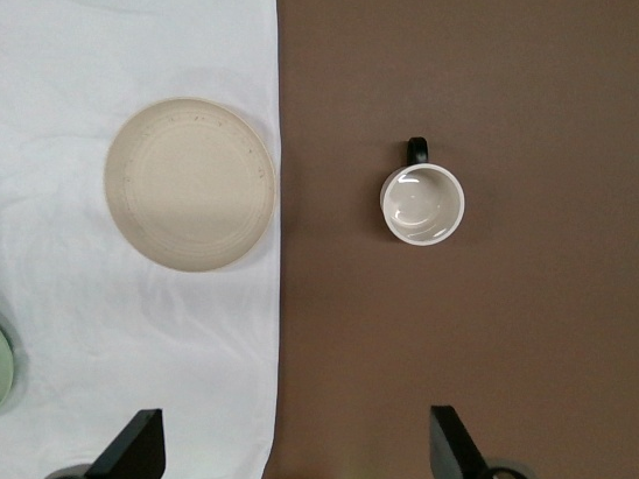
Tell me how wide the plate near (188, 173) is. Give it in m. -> approx. 0.224 m
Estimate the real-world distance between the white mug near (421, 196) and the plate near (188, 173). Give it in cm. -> approx. 31.3 cm
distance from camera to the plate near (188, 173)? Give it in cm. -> approx. 60.2 cm
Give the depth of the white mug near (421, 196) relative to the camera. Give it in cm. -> approx. 60.6 cm
